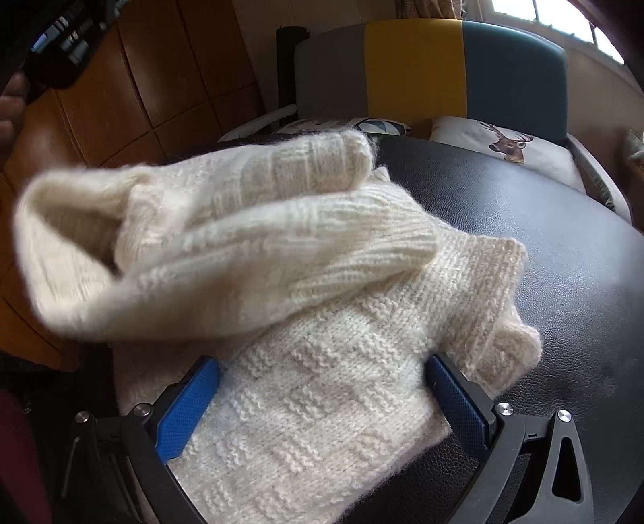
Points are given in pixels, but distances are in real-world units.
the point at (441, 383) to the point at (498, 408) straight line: 3.1 cm
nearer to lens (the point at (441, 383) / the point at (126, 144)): The point at (441, 383)
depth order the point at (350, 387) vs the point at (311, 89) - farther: The point at (311, 89)
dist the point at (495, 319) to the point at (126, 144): 139.3 cm
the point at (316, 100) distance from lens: 97.8 cm
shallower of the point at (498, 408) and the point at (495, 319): The point at (498, 408)
